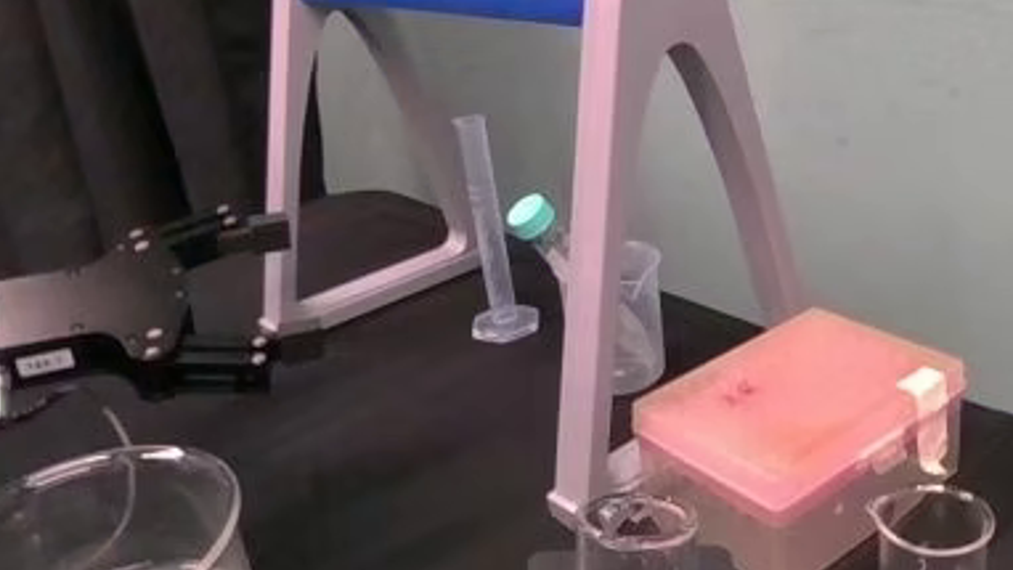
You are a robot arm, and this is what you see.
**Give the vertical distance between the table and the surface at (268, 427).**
Its height is 0.000 m.

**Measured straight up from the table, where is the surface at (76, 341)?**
It's 0.113 m up.

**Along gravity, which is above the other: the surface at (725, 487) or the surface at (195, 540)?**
It's the surface at (195, 540).

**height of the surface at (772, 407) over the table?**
Its height is 0.054 m.

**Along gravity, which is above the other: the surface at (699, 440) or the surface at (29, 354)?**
The surface at (29, 354) is higher.

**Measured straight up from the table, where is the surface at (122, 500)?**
Its height is 0.109 m.

